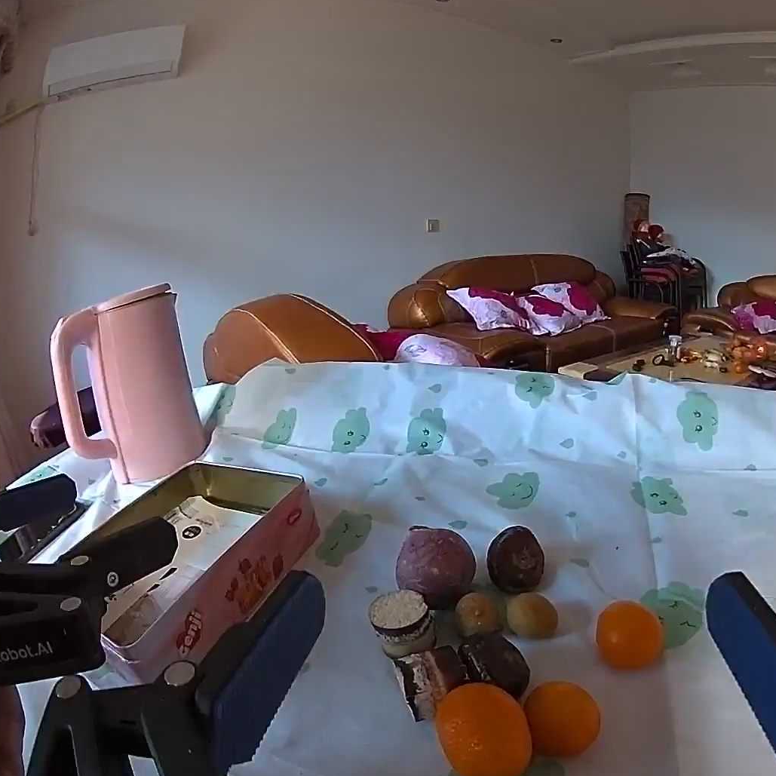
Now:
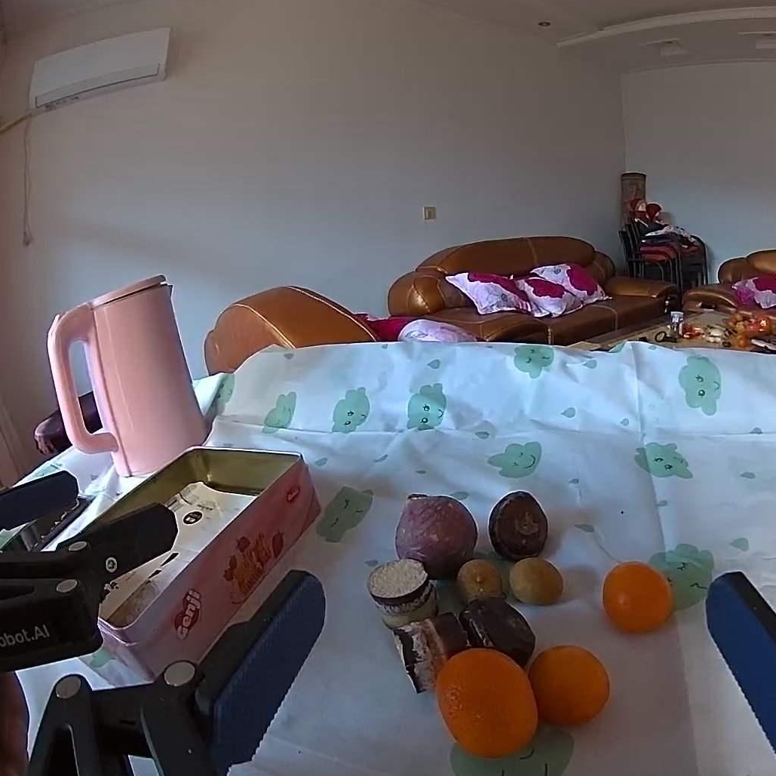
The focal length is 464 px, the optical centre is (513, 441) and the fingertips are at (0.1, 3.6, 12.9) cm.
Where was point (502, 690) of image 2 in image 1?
[498, 722]
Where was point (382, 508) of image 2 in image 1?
[382, 534]
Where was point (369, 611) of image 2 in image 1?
[369, 638]
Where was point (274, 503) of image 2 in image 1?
[276, 526]
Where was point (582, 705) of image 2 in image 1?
[574, 737]
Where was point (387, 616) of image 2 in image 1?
[387, 645]
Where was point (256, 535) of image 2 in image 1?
[258, 557]
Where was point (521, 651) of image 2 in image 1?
[517, 685]
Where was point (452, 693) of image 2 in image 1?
[452, 726]
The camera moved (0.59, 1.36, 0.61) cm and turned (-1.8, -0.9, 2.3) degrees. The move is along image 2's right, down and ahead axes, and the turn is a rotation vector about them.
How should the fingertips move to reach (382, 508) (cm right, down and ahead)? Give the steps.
Match in image 1: (382, 534)
Lens distortion: too large to triangulate
Depth ≈ 33.1 cm
Right of the camera ≈ -9.7 cm
Down from the camera ≈ 4.9 cm
From the fingertips = (right, down, depth) - fingertips = (-9.7, 4.9, 33.1) - (0.1, 3.6, 12.9) = (-9.8, 1.3, 20.2) cm
Between the fingers? no
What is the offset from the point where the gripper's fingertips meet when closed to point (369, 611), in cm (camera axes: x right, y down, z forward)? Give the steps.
Match in image 1: (369, 638)
Lens distortion: too large to triangulate
Depth ≈ 24.5 cm
Right of the camera ≈ -8.3 cm
Down from the camera ≈ 9.8 cm
From the fingertips = (right, down, depth) - fingertips = (-8.3, 9.8, 24.5) - (0.1, 3.6, 12.9) = (-8.4, 6.2, 11.6) cm
Between the fingers? no
